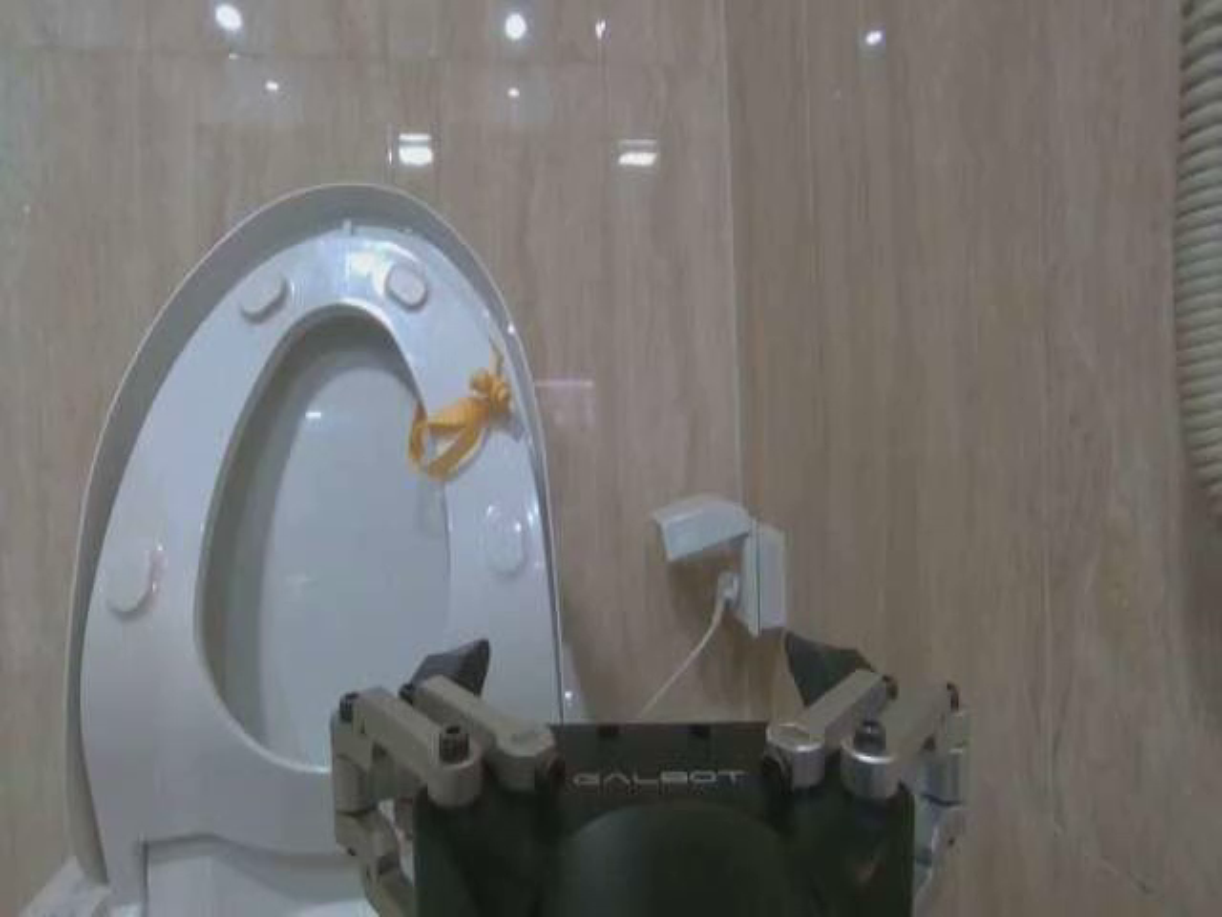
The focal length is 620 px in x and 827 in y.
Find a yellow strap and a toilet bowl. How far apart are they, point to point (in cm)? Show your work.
Yellow strap: pixel (464, 421), depth: about 52.6 cm
Toilet bowl: pixel (273, 564), depth: about 54.5 cm
Difference across the image: about 20.1 cm
Depth difference = 54.5 - 52.6 = 1.9 cm
Distance = sqrt(difference across the image^2 + depth difference^2) = sqrt(20.1^2 + 1.9^2) = 20.2 cm
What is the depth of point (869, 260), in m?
0.533
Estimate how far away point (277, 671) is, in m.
0.523
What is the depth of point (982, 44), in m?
0.395
